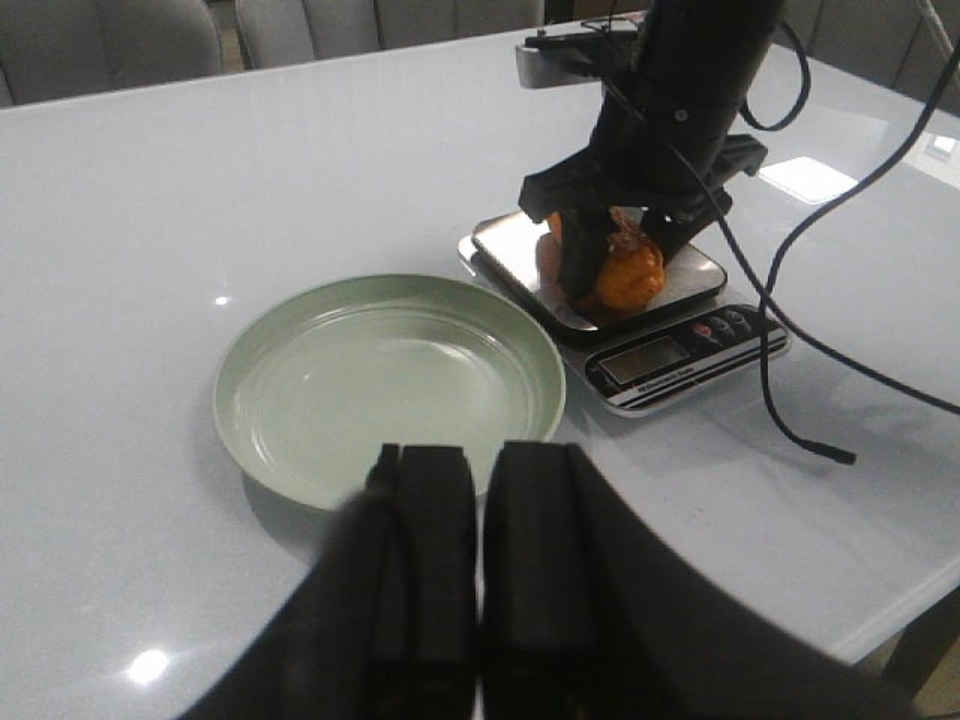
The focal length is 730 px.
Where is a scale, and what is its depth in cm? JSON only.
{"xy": [645, 359], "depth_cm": 44.4}
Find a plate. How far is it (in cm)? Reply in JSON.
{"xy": [365, 363], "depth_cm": 45.7}
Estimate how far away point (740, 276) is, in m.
0.565
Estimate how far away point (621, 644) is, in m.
0.072
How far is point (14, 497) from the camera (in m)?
0.381
